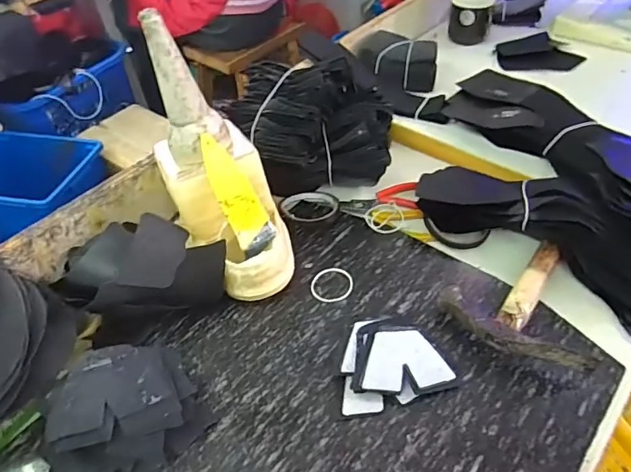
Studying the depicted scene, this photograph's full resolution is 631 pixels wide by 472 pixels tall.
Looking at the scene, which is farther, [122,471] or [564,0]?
[564,0]

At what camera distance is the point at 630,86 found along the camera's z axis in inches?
31.17

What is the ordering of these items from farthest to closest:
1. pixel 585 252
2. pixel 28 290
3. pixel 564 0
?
1. pixel 564 0
2. pixel 585 252
3. pixel 28 290

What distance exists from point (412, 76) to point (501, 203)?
12.40 inches

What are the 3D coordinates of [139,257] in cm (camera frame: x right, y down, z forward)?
(-17.9, 2.2, 48.0)

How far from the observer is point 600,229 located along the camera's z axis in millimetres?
493

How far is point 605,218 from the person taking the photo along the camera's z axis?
49.7cm

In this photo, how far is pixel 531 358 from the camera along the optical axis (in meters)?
0.448

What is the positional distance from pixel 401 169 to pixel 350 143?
118mm

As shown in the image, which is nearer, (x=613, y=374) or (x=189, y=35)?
(x=613, y=374)

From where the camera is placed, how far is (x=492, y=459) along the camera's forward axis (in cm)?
39.2

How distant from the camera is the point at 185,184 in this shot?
511 millimetres

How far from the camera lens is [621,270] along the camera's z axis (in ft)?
1.606

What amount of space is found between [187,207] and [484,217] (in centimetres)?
34.2

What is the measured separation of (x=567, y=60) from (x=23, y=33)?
4.472 feet

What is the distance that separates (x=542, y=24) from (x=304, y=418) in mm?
834

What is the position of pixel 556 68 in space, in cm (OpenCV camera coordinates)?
(41.3, -28.6, 81.3)

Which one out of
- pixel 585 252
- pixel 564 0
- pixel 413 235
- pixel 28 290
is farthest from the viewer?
pixel 564 0

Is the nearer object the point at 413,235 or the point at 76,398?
the point at 76,398

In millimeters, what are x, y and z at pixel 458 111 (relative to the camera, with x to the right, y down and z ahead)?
(210, -184, 700)

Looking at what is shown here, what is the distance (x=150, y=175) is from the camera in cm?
58.8

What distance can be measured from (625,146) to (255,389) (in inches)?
19.40

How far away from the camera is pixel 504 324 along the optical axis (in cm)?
44.9
